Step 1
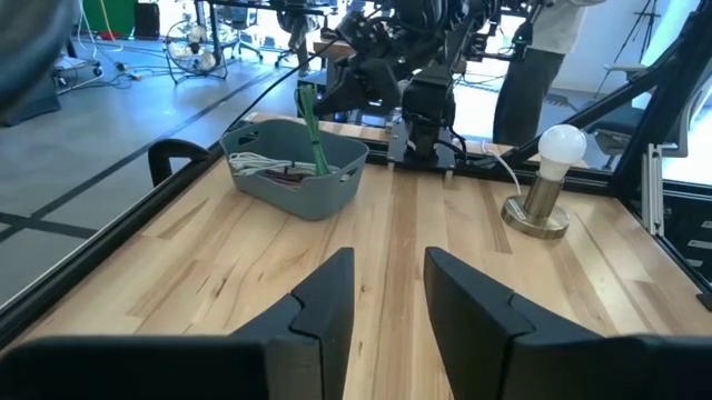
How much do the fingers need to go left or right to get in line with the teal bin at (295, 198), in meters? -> left 0.098 m
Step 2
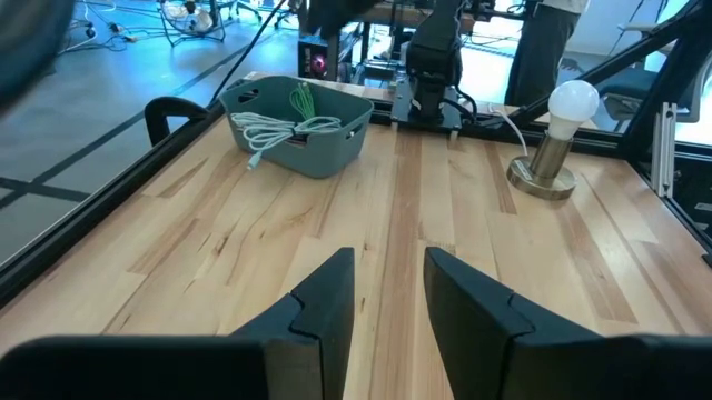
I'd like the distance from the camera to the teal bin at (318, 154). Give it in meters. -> 0.473 m
